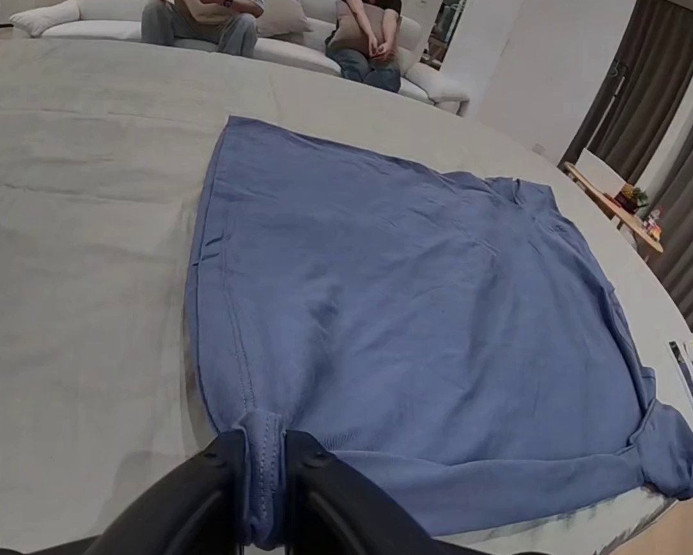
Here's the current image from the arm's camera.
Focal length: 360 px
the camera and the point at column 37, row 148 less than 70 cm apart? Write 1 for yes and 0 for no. 1
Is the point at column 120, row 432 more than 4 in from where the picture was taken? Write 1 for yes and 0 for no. 1
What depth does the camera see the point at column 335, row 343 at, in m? 0.227 m
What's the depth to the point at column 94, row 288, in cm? 21.5 cm
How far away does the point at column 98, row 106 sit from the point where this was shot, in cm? 40.0 cm
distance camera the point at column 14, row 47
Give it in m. 0.559 m
